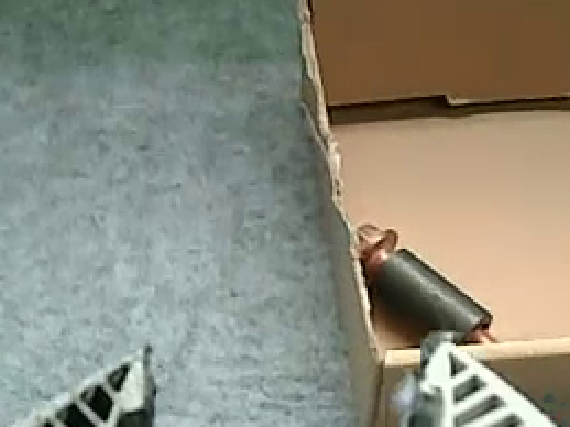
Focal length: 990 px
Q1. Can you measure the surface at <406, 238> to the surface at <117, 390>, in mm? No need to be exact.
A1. 217 mm

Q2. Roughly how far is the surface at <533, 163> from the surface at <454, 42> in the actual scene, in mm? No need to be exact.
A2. 50 mm

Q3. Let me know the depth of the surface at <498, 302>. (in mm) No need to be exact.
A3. 314 mm

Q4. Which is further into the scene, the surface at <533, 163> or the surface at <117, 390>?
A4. The surface at <533, 163>

